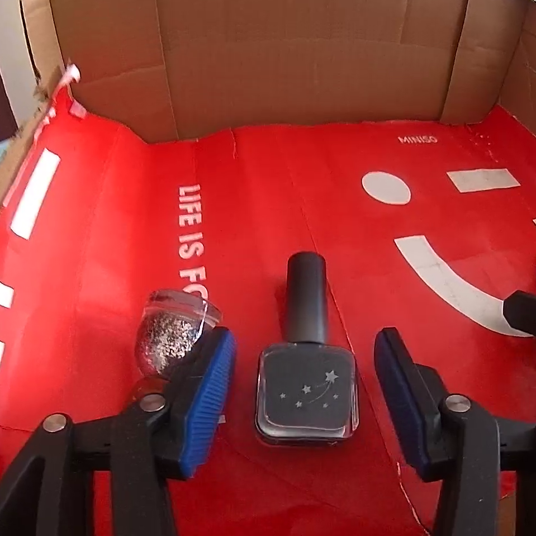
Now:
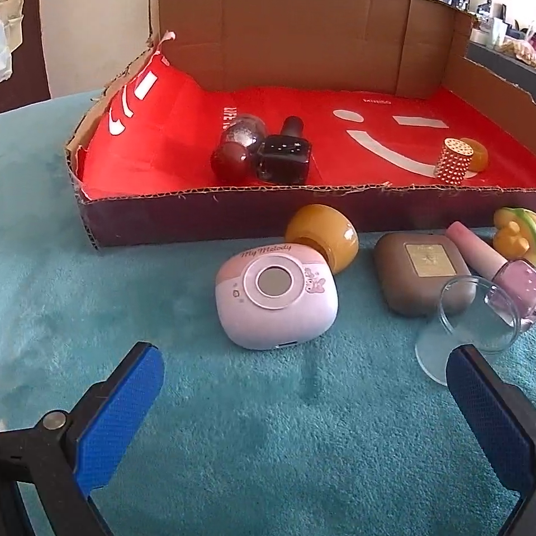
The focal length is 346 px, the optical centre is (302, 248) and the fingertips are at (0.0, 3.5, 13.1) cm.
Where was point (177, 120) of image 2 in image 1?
[100, 246]
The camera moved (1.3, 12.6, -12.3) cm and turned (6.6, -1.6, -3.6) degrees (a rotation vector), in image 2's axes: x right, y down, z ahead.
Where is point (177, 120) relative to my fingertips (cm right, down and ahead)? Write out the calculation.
Match in image 1: (100, 246)
Lens distortion: too large to triangulate
Estimated depth ≈ 26.8 cm
Right of the camera ≈ -10.7 cm
Down from the camera ≈ -11.0 cm
From the fingertips = (right, down, depth) - fingertips = (-10.7, -11.0, 26.8) - (0.0, 3.5, 13.1) = (-10.7, -14.5, 13.7) cm
Between the fingers? no
